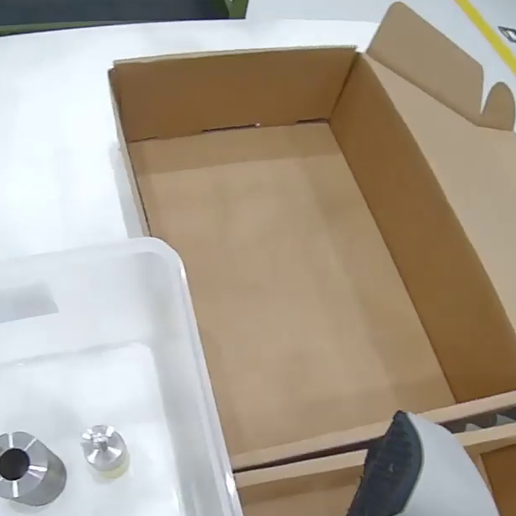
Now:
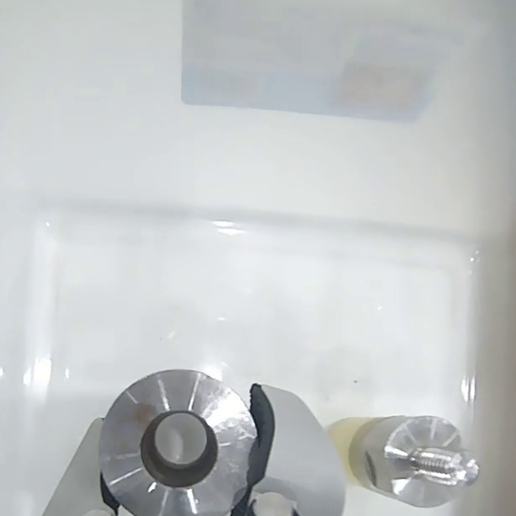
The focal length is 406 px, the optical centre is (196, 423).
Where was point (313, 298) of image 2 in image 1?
[71, 389]
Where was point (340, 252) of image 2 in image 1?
[80, 363]
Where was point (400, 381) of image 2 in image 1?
[128, 417]
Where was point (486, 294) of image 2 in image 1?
[159, 362]
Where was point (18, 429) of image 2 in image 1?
out of view
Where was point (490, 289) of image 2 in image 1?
[160, 359]
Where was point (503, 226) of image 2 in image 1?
[152, 329]
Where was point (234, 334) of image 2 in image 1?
[32, 417]
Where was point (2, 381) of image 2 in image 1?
out of view
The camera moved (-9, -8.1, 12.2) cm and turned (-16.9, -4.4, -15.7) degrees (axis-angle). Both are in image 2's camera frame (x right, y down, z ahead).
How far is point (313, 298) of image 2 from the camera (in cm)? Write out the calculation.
Match in image 1: (71, 389)
Lens distortion: small
With the camera's turn undone = (71, 389) rotated by (16.9, 4.4, 15.7) degrees = (127, 233)
Parallax in x = 127 - 313 = -186 px
Pixels from centre = 127 - 196 = -69 px
Depth = (focal length * move right - pixels from centre * move ahead) / parallax = (406 * (-9) - (-69) * 12.2) / (-186) = (-3654 - (-841.8)) / (-186) = -2812.2 / (-186) = 15.1 cm
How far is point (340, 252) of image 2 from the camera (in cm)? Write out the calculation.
Match in image 1: (80, 363)
Lens distortion: small
With the camera's turn undone = (80, 363) rotated by (16.9, 4.4, 15.7) degrees = (142, 206)
Parallax in x = 142 - 340 = -198 px
Pixels from centre = 142 - 196 = -54 px
Depth = (focal length * move right - pixels from centre * move ahead) / parallax = (406 * (-9) - (-54) * 12.2) / (-198) = (-3654 - (-658.8)) / (-198) = -2995.2 / (-198) = 15.1 cm
